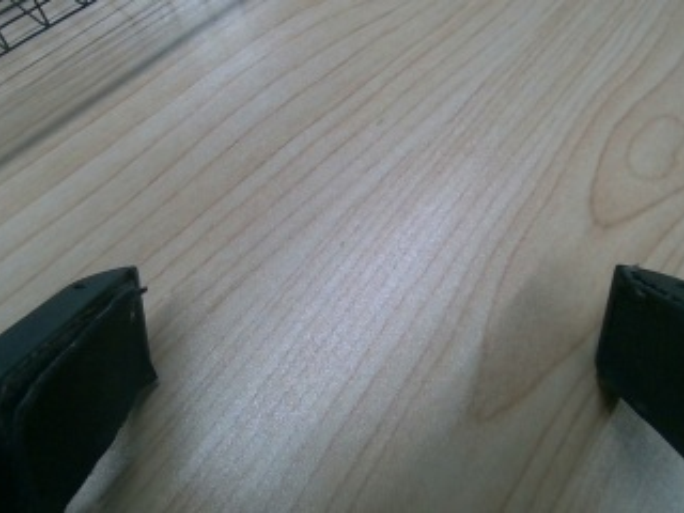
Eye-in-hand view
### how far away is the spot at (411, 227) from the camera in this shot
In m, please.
0.118m

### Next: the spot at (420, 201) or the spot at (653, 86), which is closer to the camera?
The spot at (420, 201)

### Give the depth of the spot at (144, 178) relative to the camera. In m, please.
0.123m

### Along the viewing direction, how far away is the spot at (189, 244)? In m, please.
0.114m

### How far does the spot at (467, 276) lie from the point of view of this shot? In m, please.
0.112m

